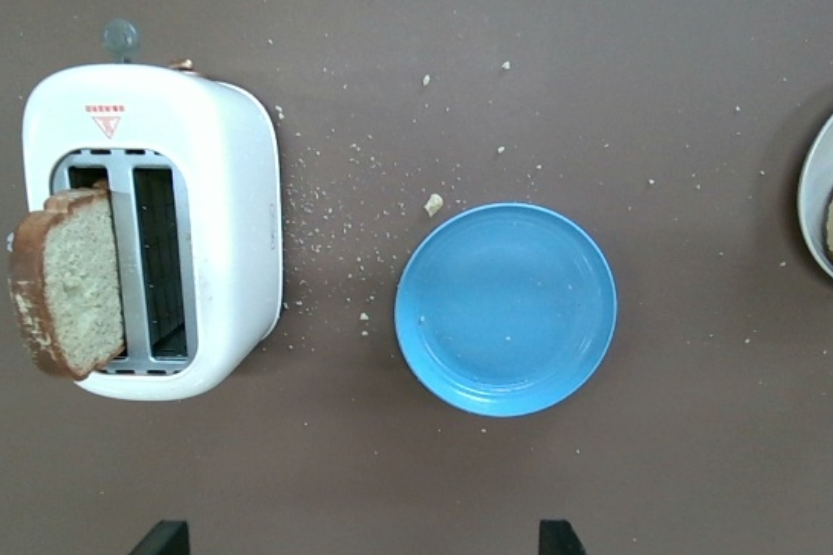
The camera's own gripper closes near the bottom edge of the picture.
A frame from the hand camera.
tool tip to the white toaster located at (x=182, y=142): 28.7 centimeters
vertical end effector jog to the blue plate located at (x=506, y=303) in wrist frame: 3.4 centimeters up
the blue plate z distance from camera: 54.3 centimeters
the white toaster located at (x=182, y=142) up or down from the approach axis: up
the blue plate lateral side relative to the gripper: right
